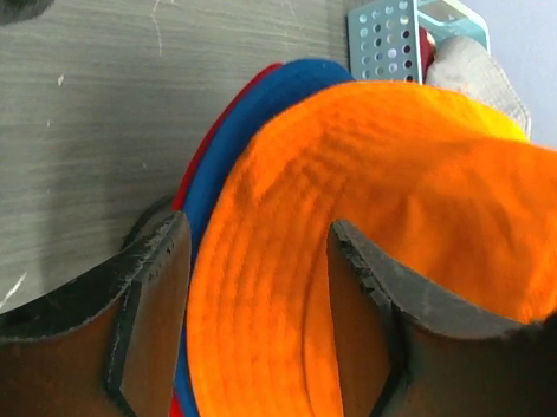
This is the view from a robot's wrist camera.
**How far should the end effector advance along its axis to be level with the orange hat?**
About 0.2 inches.

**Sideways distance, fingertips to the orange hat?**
Right: 3.2 inches.

